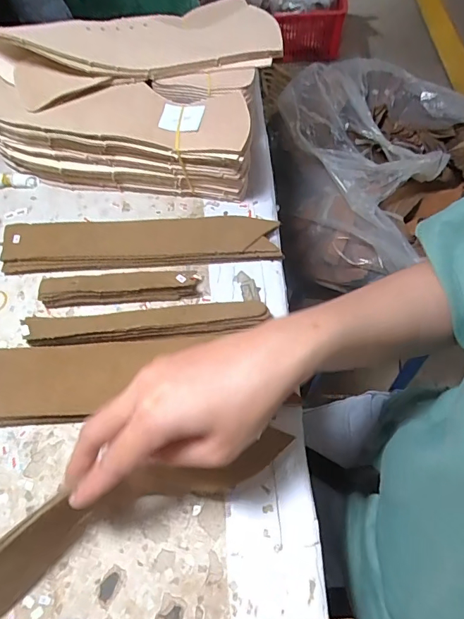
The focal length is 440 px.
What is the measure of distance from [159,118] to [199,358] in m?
0.24

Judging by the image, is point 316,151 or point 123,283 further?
point 316,151

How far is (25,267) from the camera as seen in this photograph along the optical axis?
0.39 metres

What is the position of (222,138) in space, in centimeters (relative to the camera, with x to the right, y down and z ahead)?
(-0.8, -14.1, 37.1)

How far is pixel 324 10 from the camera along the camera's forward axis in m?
1.81

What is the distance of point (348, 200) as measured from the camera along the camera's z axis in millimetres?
574

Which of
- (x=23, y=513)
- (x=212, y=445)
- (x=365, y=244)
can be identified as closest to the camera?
(x=212, y=445)

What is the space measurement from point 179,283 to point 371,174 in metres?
0.37

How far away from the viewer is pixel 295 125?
0.64 metres

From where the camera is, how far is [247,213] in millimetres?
426

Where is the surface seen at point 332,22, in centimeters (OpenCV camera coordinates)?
(41.2, -118.0, 187.8)

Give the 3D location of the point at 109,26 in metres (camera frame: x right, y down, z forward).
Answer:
(-0.113, -0.260, 0.414)

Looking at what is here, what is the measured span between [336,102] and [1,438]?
64.2 cm

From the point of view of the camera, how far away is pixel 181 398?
22.3 centimetres

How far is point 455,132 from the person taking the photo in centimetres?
67.7

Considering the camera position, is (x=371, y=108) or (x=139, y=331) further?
(x=371, y=108)

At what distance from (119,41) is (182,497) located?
399 mm

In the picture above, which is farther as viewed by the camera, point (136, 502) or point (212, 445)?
point (136, 502)

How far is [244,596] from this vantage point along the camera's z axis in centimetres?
27.6

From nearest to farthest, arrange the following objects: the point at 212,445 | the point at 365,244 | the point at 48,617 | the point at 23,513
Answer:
the point at 212,445
the point at 48,617
the point at 23,513
the point at 365,244

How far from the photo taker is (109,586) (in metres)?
0.28

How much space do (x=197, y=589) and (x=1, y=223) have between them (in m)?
0.36

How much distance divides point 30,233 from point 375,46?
7.618ft
